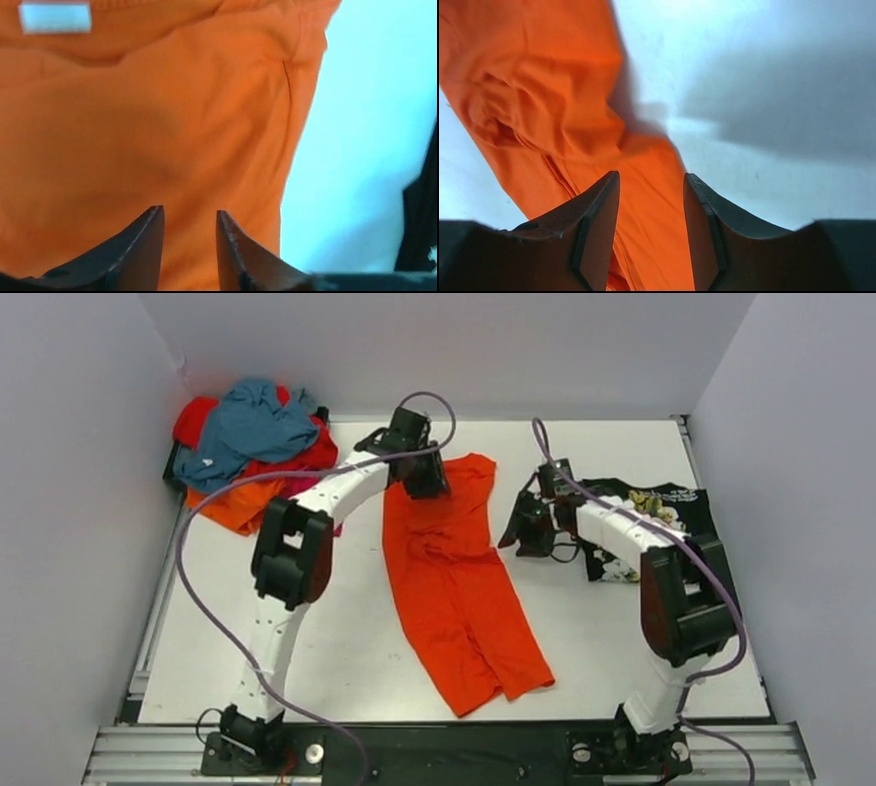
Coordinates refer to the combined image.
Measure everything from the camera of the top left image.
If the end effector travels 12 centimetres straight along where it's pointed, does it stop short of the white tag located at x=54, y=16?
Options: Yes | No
No
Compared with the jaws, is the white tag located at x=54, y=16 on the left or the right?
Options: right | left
left
